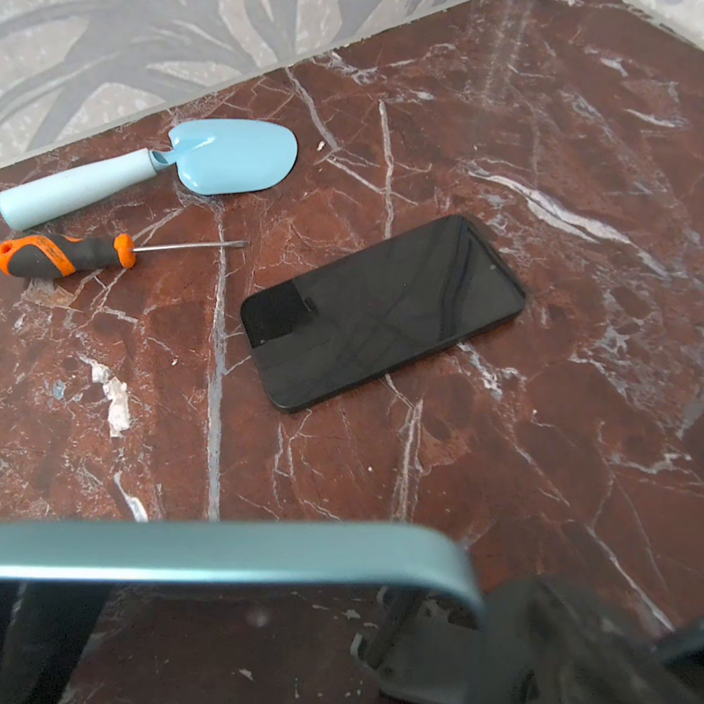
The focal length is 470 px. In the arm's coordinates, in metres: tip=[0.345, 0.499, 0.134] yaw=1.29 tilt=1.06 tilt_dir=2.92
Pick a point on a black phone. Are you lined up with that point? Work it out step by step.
Black phone: pixel (383, 308)
Spot straight below the gripper: (290, 597)
Gap right in the picture ≈ 0.041 m
Gap up in the picture ≈ 0.141 m
Picture right, in the arm's axes = (cos(yaw), sin(yaw)) = (cos(1.29), sin(1.29)) = (0.277, 0.961)
Picture up, in the arm's axes = (-sin(yaw), cos(yaw)) = (-0.961, 0.277)
Move = gap right · picture right + gap up · picture up = 0.041 · (0.277, 0.961) + 0.141 · (-0.961, 0.277) = (-0.124, 0.078) m
Goal = tip + move = (0.345, 0.499) + (-0.124, 0.078) = (0.221, 0.577) m
Distance to move = √((-0.124)² + 0.078²) = 0.146 m
Lined up (within 0.02 m)? 0.146 ≥ 0.02, so no
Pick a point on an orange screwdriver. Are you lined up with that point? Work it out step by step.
Orange screwdriver: pixel (62, 255)
Spot straight below the gripper: (290, 597)
Gap right in the picture ≈ -0.146 m
Gap up in the picture ≈ 0.179 m
Picture right, in the arm's axes = (cos(yaw), sin(yaw)) = (cos(1.29), sin(1.29)) = (0.277, 0.961)
Picture up, in the arm's axes = (-sin(yaw), cos(yaw)) = (-0.961, 0.277)
Move = gap right · picture right + gap up · picture up = -0.146 · (0.277, 0.961) + 0.179 · (-0.961, 0.277) = (-0.212, -0.091) m
Goal = tip + move = (0.345, 0.499) + (-0.212, -0.091) = (0.133, 0.408) m
Distance to move = √((-0.212)² + (-0.091)²) = 0.231 m
Lined up (within 0.02 m)? 0.231 ≥ 0.02, so no
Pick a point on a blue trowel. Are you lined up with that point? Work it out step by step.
Blue trowel: pixel (235, 154)
Spot straight below the gripper: (290, 597)
Gap right in the picture ≈ -0.047 m
Gap up in the picture ≈ 0.259 m
Picture right, in the arm's axes = (cos(yaw), sin(yaw)) = (cos(1.29), sin(1.29)) = (0.277, 0.961)
Picture up, in the arm's axes = (-sin(yaw), cos(yaw)) = (-0.961, 0.277)
Move = gap right · picture right + gap up · picture up = -0.047 · (0.277, 0.961) + 0.259 · (-0.961, 0.277) = (-0.262, 0.027) m
Goal = tip + move = (0.345, 0.499) + (-0.262, 0.027) = (0.083, 0.526) m
Distance to move = √((-0.262)² + 0.027²) = 0.263 m
Lined up (within 0.02 m)? 0.263 ≥ 0.02, so no
